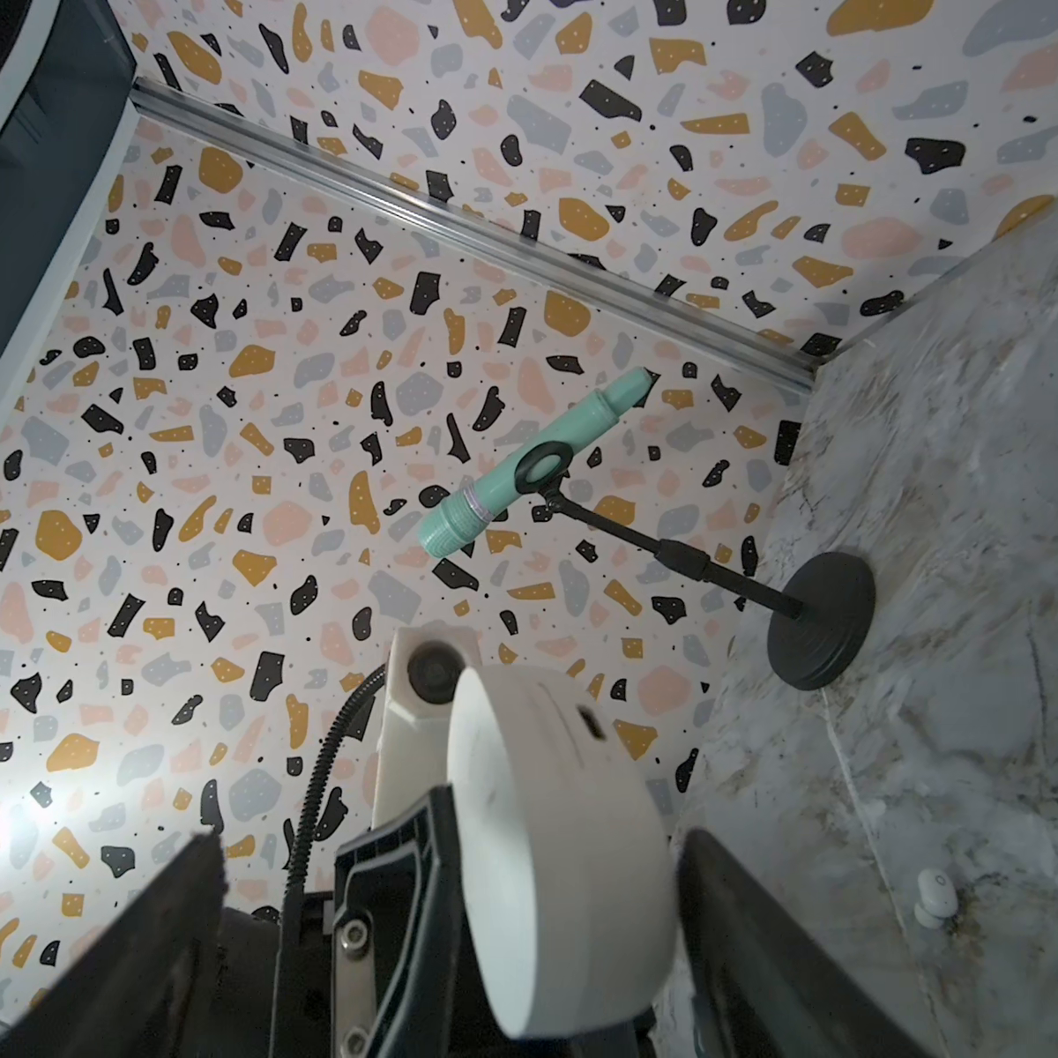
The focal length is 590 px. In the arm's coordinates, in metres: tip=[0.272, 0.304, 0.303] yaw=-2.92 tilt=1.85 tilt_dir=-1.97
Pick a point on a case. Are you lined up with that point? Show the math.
Case: pixel (568, 853)
Where the gripper would land if lowered straight down: (498, 893)
Offset right in the picture ≈ 0.012 m
Offset up in the picture ≈ -0.013 m (measured in the arm's xy plane; from this camera angle, the point appears above the landing spot)
Picture right, in the arm's axes = (cos(yaw), sin(yaw)) = (cos(-2.92), sin(-2.92)) = (-0.976, -0.220)
Picture up, in the arm's axes = (-sin(yaw), cos(yaw)) = (0.220, -0.976)
Move = offset right * picture right + offset up * picture up = 0.012 * (-0.976, -0.220) + (-0.013) * (0.220, -0.976) = (-0.015, 0.010) m
Target = tip + move = (0.272, 0.304) + (-0.015, 0.010) = (0.257, 0.314) m
Distance to move = sqrt((-0.015)^2 + 0.010^2) = 0.018 m
Lined up (within 0.02 m)? 0.018 < 0.02, so yes
